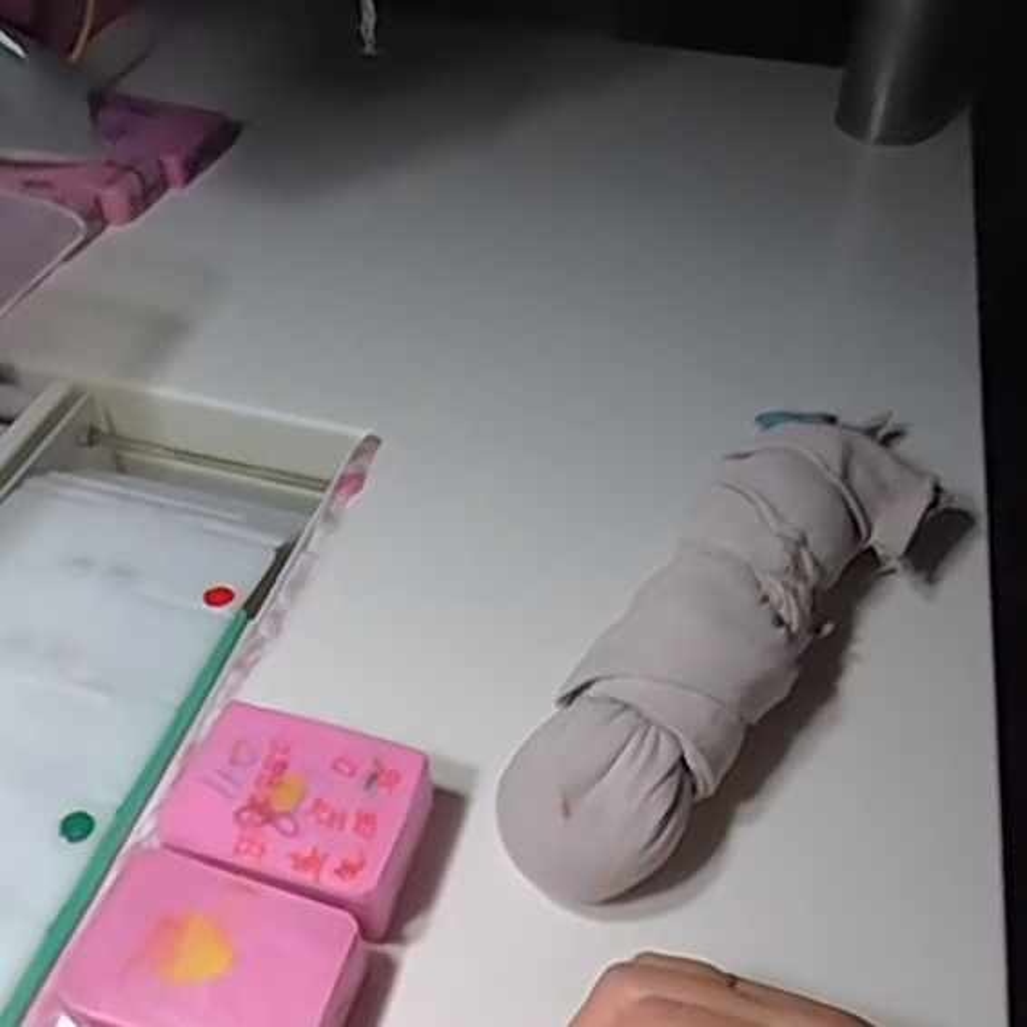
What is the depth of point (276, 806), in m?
0.30
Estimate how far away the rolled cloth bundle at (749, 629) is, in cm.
35.7
